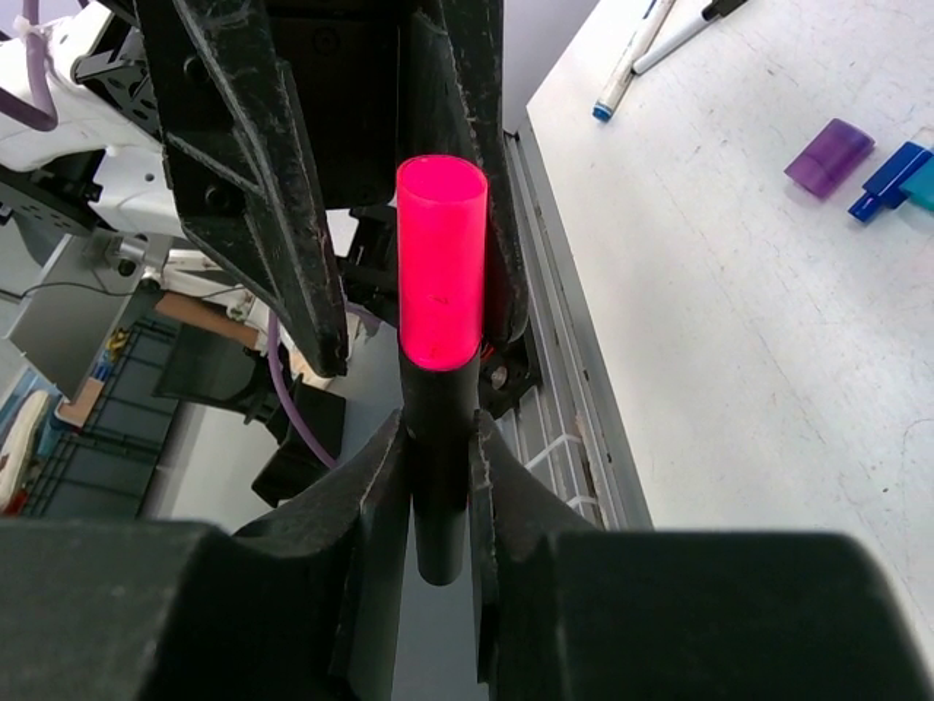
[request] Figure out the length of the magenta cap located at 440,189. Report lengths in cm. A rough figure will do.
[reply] 4cm
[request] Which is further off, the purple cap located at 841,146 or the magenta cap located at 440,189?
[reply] the purple cap
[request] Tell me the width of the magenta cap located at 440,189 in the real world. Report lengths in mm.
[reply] 15mm
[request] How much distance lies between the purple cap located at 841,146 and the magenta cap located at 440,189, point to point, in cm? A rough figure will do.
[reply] 25cm
